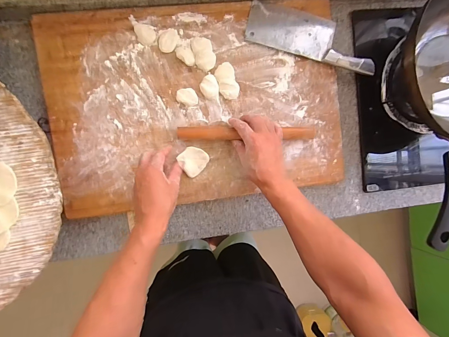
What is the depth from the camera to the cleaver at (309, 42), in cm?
54.1
